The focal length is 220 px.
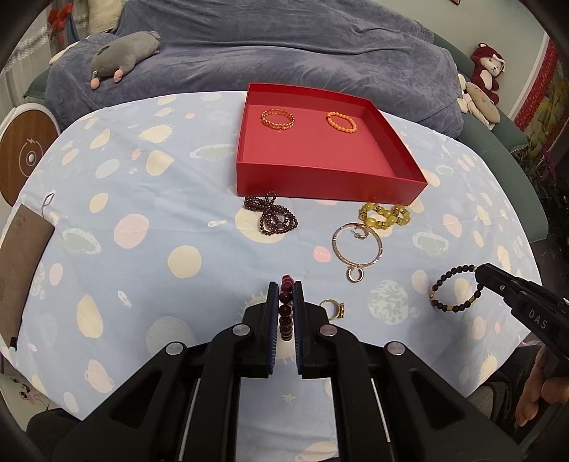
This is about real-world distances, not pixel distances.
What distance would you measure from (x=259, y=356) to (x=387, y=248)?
0.21 m

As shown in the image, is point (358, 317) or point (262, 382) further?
point (358, 317)

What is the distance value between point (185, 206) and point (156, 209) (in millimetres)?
36

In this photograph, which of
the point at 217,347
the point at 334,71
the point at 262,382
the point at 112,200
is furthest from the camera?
the point at 334,71

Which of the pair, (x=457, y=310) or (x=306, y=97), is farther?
(x=306, y=97)

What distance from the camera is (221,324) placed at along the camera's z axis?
0.560 ft

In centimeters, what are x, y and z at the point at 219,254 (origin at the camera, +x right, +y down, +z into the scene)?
(-6.3, 2.3, 20.4)

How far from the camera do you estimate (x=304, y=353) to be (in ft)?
0.23

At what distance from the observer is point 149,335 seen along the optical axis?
15.1cm

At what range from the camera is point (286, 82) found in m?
0.71

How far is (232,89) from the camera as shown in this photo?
2.288ft

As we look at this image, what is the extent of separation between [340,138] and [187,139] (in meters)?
0.25

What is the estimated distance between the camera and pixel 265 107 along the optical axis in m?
0.36

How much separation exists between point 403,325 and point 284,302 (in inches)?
6.03

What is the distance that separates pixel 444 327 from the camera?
0.19m

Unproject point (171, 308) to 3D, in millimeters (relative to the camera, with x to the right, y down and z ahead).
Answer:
(-102, 69, 169)

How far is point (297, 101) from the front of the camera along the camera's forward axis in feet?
1.20

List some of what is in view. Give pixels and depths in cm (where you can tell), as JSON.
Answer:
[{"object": "black-and-gold beaded bracelet", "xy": [456, 289]}, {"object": "red cardboard box", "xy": [331, 183], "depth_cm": 23.6}]
